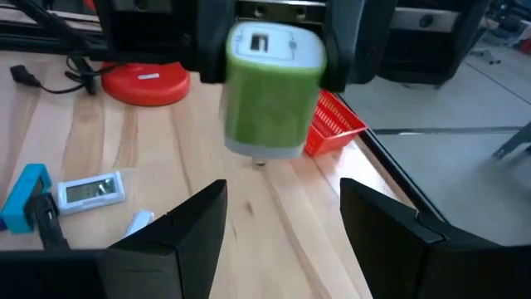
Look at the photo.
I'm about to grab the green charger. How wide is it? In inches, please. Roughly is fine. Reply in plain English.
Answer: 1 inch, roughly.
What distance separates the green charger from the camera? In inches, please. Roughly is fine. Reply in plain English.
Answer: It's roughly 3 inches from the lens.
